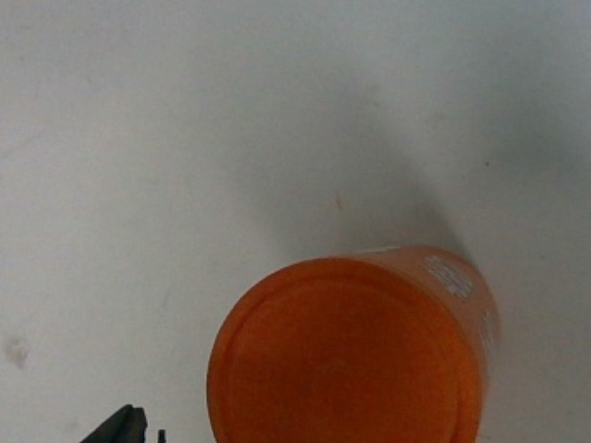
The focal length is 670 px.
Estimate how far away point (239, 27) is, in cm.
19.2
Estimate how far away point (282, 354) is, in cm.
10.7
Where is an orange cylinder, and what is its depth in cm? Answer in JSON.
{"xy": [351, 363], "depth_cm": 10.4}
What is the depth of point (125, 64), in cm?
20.3
